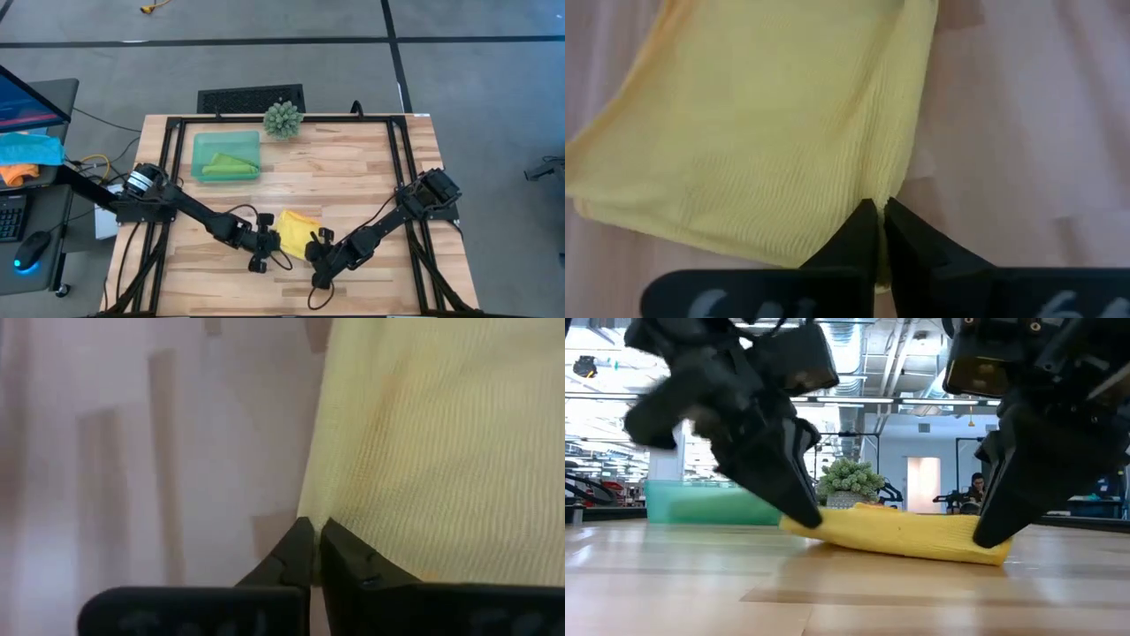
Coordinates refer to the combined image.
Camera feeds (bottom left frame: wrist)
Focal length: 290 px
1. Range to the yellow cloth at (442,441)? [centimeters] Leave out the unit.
12.0
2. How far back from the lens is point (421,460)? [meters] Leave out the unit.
0.118
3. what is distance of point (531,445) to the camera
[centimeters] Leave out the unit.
11.5
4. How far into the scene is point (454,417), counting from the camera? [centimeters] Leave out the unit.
12.2
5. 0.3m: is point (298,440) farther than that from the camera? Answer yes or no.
no
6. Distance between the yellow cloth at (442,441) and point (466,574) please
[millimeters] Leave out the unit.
53
